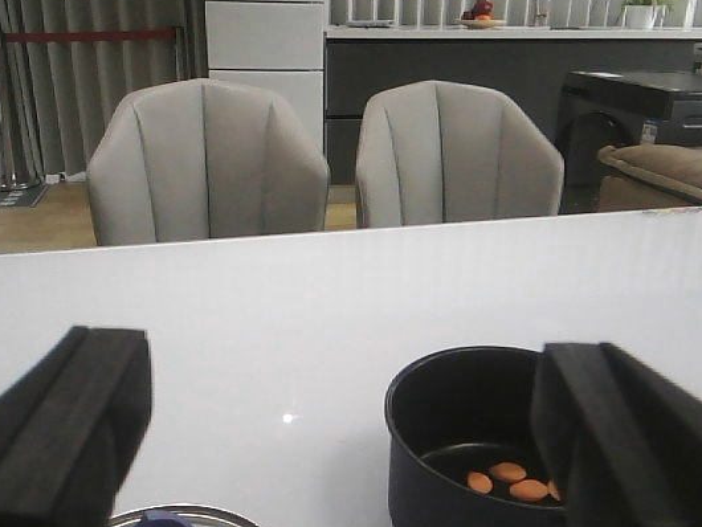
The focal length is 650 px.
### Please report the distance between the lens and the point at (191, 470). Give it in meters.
about 0.497 m

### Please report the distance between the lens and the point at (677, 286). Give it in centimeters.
about 81.8 cm

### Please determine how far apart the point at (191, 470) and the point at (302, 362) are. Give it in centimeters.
about 17.0 cm

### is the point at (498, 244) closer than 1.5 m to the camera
yes

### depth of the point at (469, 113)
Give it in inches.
about 54.7 in

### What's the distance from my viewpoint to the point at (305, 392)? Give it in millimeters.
about 591 mm

